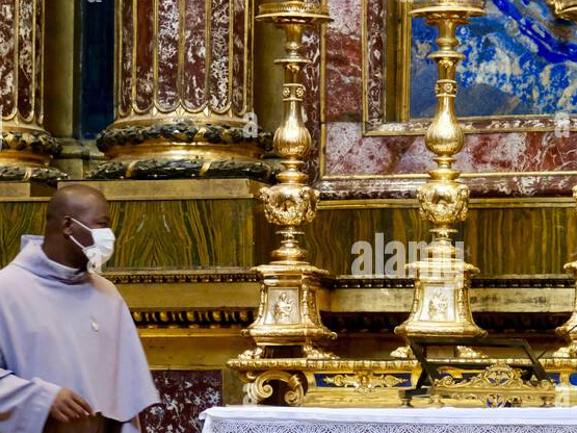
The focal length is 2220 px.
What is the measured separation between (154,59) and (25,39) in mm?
556

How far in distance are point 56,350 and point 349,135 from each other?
8.81 ft

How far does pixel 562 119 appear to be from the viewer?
8877 mm

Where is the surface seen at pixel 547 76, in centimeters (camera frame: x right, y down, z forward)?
(106, -57, 905)

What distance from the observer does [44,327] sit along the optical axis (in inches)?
261

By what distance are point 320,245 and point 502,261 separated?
0.74 metres

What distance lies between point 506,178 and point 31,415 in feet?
9.60

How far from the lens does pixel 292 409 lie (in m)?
6.84

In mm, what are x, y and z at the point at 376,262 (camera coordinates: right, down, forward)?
(348, 182, 8767)

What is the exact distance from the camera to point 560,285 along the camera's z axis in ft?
27.2

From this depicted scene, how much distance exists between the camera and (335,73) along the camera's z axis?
29.8 feet

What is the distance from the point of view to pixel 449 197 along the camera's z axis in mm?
7273

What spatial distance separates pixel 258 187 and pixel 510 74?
4.04ft

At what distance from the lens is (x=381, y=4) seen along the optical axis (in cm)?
911

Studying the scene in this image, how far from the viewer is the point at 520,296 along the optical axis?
8327mm

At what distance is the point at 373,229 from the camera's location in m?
8.84

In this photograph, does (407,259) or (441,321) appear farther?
(407,259)

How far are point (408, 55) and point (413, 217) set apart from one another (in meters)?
0.76

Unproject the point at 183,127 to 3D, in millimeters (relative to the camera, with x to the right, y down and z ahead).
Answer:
(-409, -346, 8736)

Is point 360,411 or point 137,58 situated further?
point 137,58
